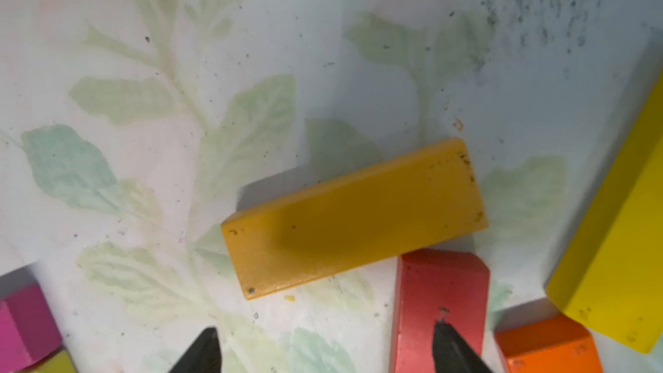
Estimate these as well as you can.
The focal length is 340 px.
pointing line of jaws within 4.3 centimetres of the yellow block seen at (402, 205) yes
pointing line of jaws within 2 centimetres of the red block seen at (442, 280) no
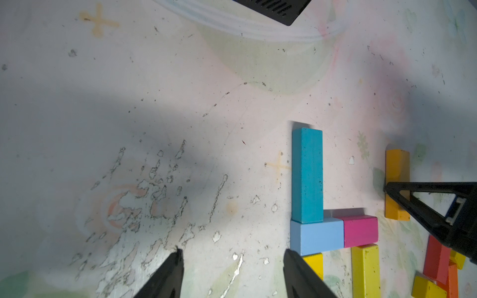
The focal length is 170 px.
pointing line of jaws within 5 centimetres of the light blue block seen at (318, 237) no
